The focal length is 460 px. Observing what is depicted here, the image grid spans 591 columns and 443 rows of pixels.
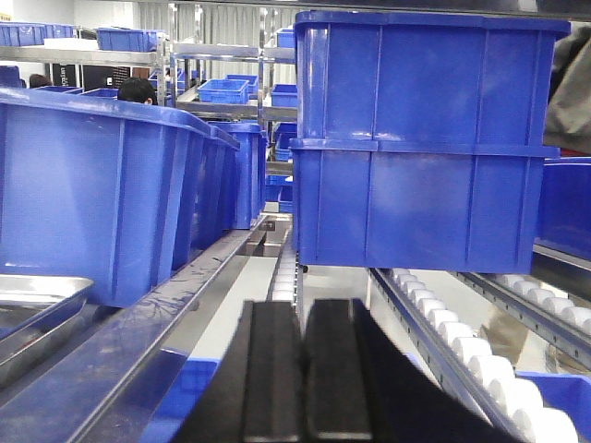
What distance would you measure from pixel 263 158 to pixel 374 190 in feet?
1.165

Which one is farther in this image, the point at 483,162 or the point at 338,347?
the point at 483,162

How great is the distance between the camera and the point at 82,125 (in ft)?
1.168

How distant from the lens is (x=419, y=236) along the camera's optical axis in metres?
0.608

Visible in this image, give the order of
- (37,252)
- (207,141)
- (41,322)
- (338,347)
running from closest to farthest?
(338,347) < (41,322) < (37,252) < (207,141)

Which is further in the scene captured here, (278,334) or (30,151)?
(30,151)

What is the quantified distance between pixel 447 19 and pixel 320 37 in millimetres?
153

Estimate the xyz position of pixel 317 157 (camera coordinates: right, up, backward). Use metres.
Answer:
(0.029, 0.066, -0.600)

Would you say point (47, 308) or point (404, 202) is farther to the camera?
point (404, 202)

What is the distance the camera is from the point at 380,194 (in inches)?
23.66

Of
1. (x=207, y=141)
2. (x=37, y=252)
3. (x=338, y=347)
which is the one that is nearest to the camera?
(x=338, y=347)

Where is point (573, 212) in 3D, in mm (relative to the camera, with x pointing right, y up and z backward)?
(384, -7, -637)

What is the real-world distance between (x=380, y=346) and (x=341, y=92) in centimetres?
52.8

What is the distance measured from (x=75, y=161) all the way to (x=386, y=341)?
1.096 feet

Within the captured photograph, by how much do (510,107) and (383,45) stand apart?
17.7 cm

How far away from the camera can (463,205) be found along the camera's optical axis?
23.67 inches

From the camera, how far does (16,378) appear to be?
10.57 inches

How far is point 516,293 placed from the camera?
55.3 cm

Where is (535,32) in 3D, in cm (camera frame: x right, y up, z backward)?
(29.1, 21.3, -56.2)

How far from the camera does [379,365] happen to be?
0.272ft

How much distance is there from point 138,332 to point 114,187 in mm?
138

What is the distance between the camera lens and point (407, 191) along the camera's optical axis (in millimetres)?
600

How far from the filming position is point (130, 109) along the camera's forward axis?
1.164ft
